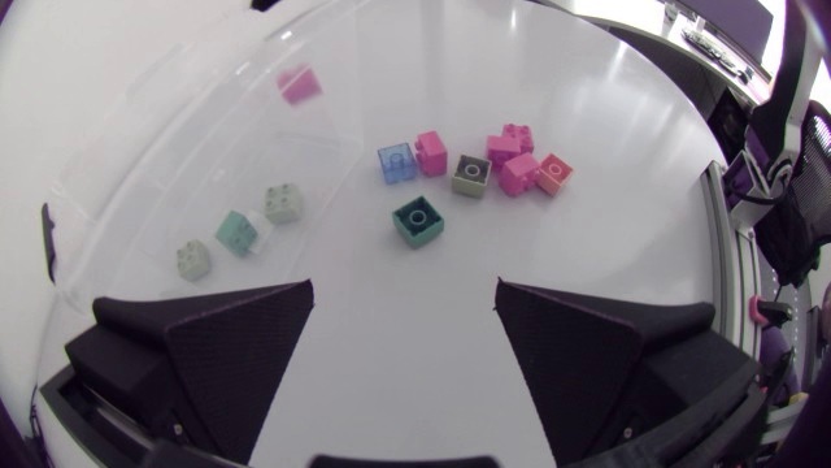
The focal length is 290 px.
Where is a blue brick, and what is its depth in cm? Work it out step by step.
Location: (397, 161)
Edge pixels: (381, 168), (415, 159)
Span in the image = √((415 - 381)² + (168 - 159)²) = 35 px
Actual span ≈ 3.3 cm
Depth = focal length · actual span / span in the image = 290 · 3.3 / 35 = 27.3 cm
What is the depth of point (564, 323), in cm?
6.1
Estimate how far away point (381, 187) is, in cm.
28.8
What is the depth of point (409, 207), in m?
0.250
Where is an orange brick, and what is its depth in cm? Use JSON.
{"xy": [553, 172], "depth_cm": 26.7}
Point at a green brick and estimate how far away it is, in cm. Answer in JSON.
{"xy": [418, 220], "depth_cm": 24.8}
